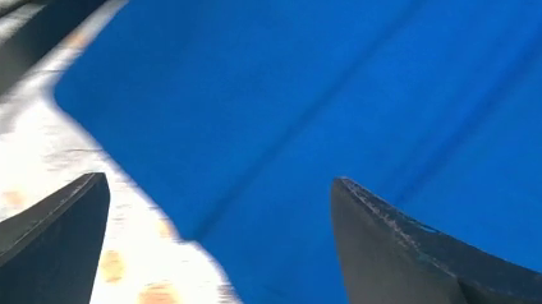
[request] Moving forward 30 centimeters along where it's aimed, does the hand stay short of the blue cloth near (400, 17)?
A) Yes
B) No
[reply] B
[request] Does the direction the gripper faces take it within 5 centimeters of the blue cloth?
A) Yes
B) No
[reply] B
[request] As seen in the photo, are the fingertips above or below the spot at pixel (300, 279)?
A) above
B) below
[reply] A
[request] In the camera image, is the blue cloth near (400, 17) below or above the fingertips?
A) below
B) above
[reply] B
